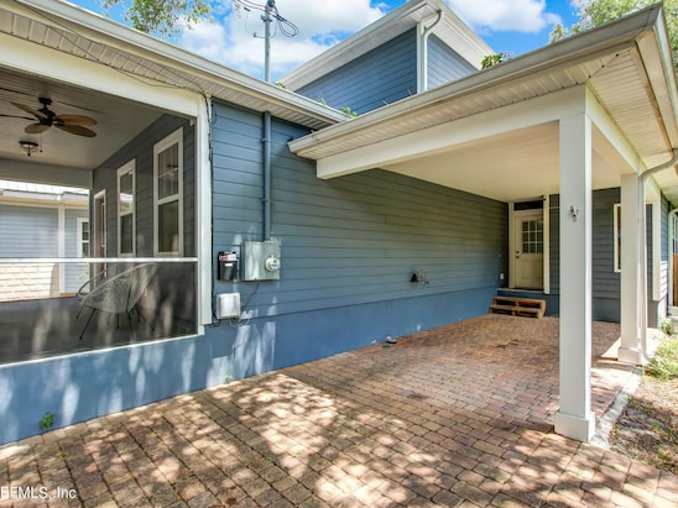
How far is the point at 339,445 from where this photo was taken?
2.62m

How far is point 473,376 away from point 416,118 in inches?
112

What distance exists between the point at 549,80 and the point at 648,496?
2.69 m

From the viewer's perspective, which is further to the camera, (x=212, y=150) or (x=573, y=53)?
(x=212, y=150)

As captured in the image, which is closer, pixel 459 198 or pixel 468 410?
pixel 468 410

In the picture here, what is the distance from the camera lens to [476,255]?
26.4ft

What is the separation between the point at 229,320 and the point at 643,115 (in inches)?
171

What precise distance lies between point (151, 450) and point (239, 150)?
9.47 ft

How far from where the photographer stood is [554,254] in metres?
7.87

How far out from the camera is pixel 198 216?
3.68 meters

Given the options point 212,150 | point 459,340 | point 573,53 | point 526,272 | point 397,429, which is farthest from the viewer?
point 526,272

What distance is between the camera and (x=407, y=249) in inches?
243

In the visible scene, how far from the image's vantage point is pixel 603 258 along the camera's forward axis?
7.16 m

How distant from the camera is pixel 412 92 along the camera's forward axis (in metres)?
6.34

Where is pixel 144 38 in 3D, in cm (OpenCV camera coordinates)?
(-157, -173, 291)

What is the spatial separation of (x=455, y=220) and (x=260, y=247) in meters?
4.71

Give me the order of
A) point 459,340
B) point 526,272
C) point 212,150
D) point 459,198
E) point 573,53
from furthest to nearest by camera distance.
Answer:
point 526,272 → point 459,198 → point 459,340 → point 212,150 → point 573,53

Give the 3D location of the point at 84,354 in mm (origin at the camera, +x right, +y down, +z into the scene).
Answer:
(-2109, 830, 2999)

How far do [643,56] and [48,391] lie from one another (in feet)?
15.9

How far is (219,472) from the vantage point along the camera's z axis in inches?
90.6

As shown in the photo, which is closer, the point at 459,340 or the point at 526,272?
the point at 459,340

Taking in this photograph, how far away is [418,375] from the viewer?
4155mm

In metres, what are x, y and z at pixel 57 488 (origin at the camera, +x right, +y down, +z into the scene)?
(-1.67, 1.39, 2.14)
